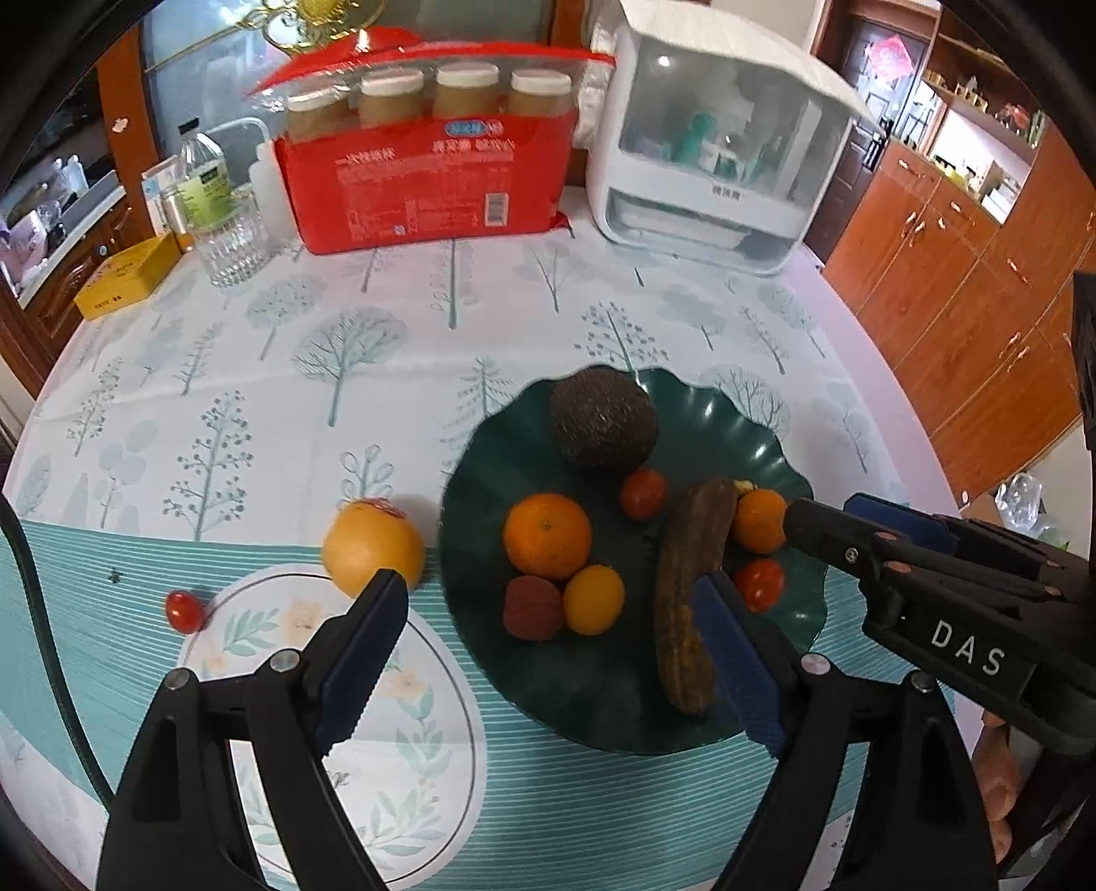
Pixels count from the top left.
Q1. For the log: distance between the dark green scalloped plate located at <595, 691> and the orange located at <546, 533>? In inches, please. Reply in plain English.
A1. As the crow flies, the dark green scalloped plate located at <595, 691> to the orange located at <546, 533> is 3.4 inches.

Q2. Could you tell me the width of the orange located at <546, 533>? In inches, please. Reply in plain English.
A2. The true width of the orange located at <546, 533> is 1.8 inches.

Q3. Compute the depth of the orange located at <546, 533> in camera coordinates. In inches, please. Reply in plain English.
A3. The distance from the camera to the orange located at <546, 533> is 8.1 inches.

Q4. Estimate the distance between the camera and the dark green scalloped plate located at <595, 691>. In inches, please. Reply in plain English.
A4. The dark green scalloped plate located at <595, 691> is at a depth of 7.5 inches.

